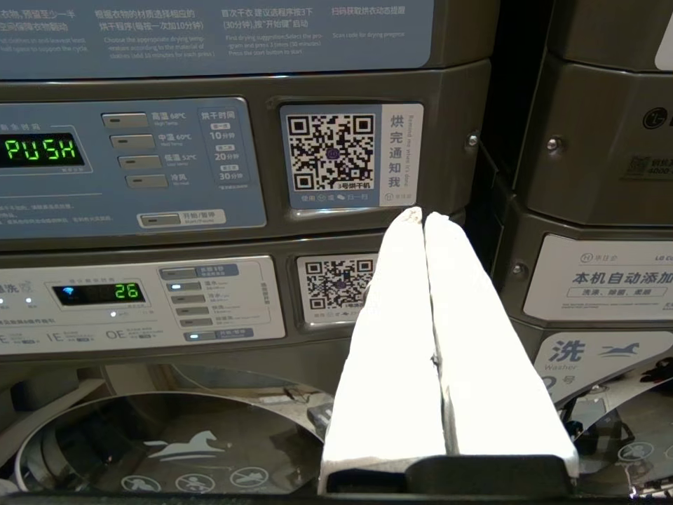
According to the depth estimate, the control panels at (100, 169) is 13.3 inches from the camera.
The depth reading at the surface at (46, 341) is 18.3 inches.
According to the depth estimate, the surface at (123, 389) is 20.6 inches from the camera.
